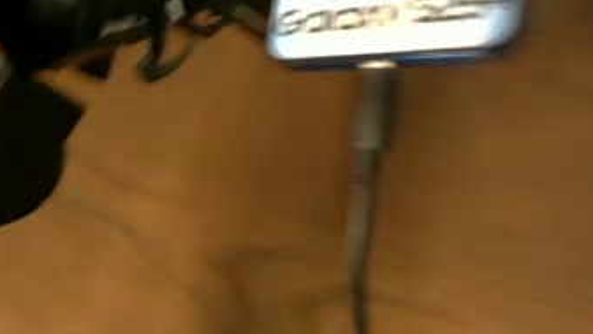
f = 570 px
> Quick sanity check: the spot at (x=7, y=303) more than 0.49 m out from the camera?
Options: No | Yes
Yes
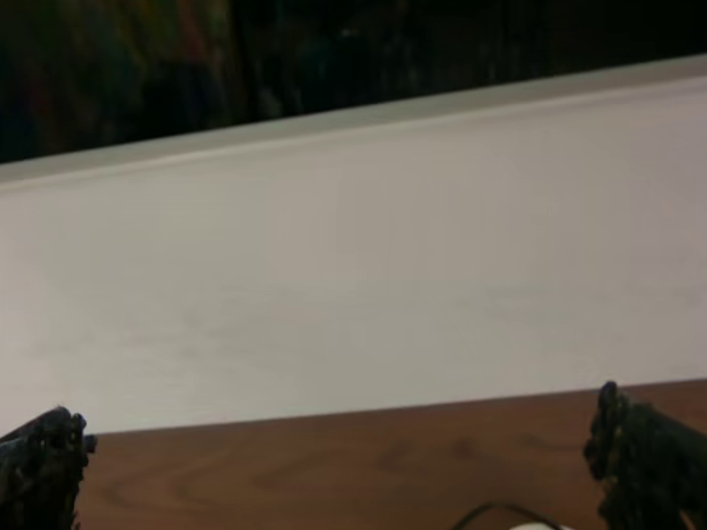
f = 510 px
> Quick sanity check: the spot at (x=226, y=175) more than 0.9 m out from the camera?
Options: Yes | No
No
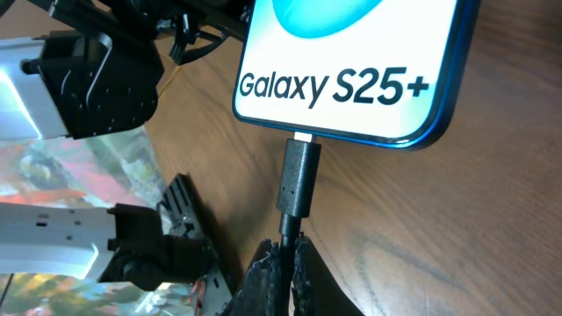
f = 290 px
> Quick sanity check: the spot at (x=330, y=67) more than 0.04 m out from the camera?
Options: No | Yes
Yes
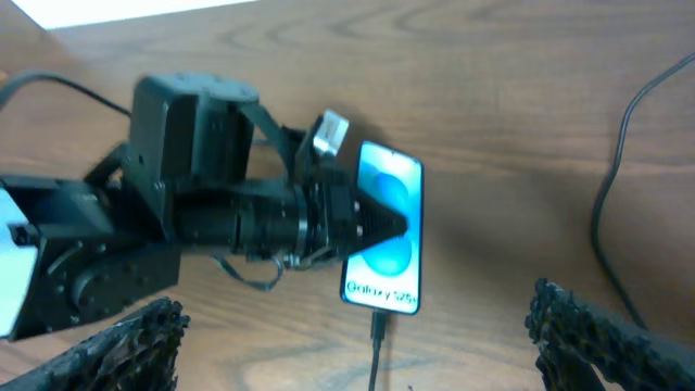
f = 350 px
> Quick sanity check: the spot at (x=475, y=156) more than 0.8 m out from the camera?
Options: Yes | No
No
